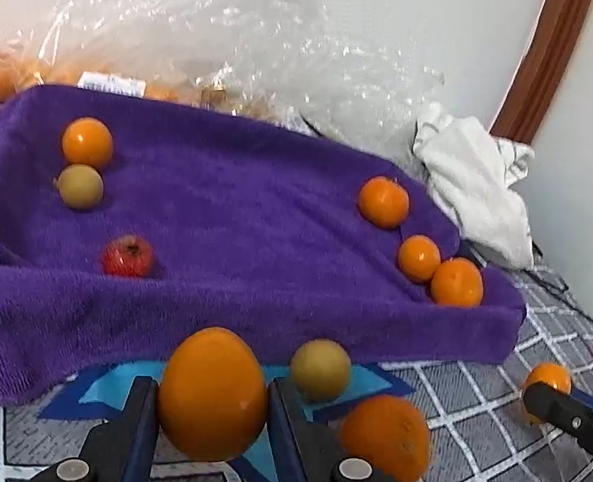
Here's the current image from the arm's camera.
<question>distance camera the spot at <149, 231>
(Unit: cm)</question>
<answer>21.9</answer>
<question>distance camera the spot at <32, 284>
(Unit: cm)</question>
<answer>11.8</answer>
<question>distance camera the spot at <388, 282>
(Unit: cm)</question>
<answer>28.5</answer>
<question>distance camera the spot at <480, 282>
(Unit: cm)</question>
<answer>27.7</answer>
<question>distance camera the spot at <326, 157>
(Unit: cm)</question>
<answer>37.6</answer>
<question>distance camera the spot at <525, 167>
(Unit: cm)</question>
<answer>45.6</answer>
